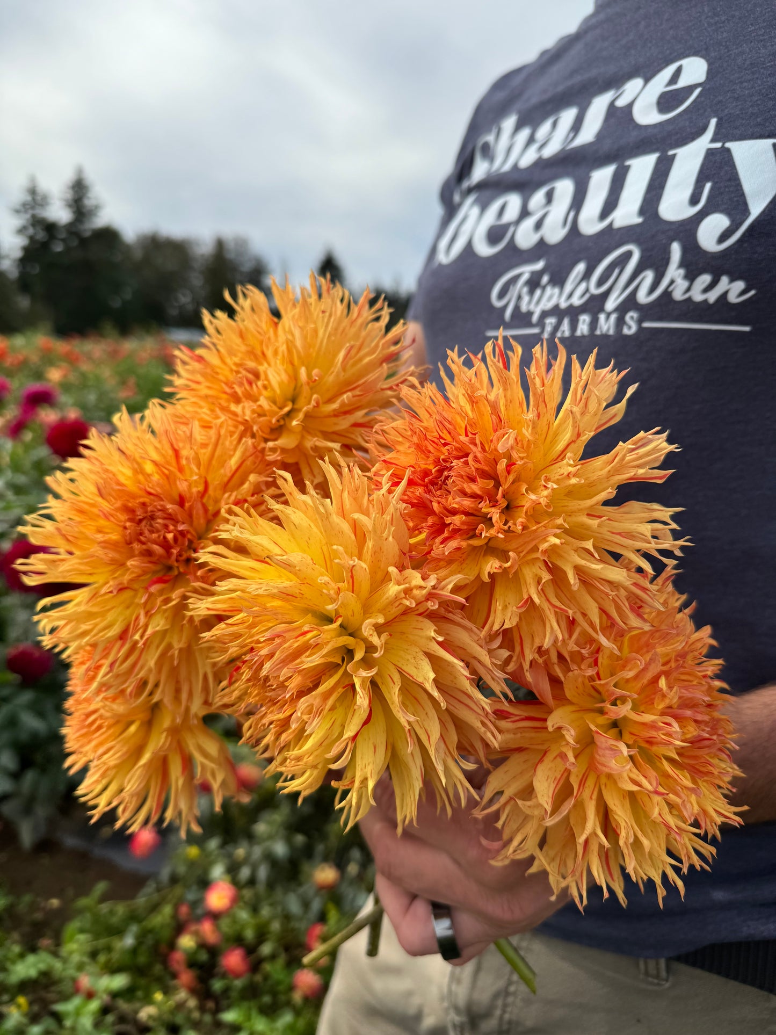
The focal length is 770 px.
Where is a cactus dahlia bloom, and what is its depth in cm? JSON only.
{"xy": [349, 648], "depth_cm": 36.0}
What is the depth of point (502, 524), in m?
0.354
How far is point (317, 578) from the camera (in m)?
0.354
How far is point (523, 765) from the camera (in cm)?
39.2
